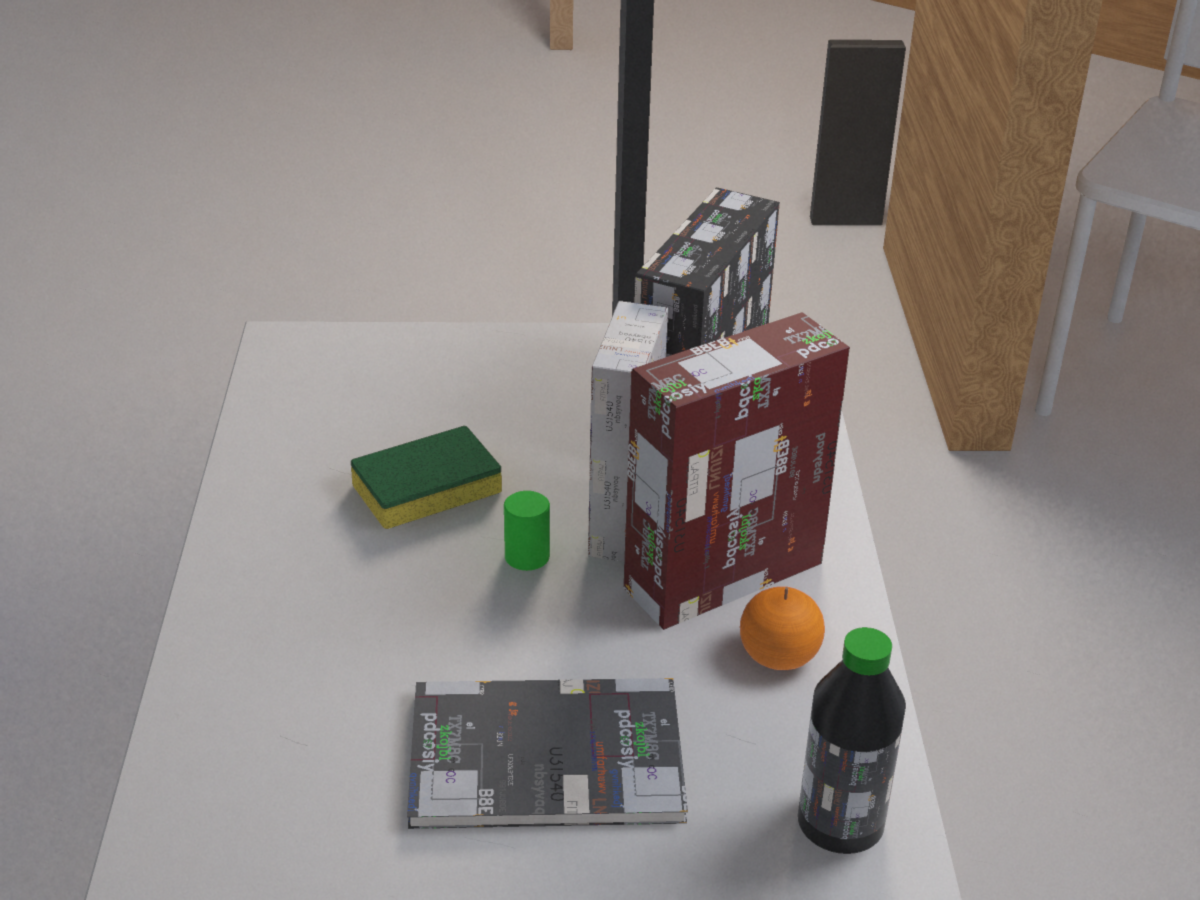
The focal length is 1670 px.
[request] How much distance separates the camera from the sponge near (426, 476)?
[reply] Approximately 1.40 metres
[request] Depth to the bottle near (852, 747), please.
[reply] Approximately 1.06 metres
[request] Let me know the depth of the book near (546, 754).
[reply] Approximately 1.17 metres
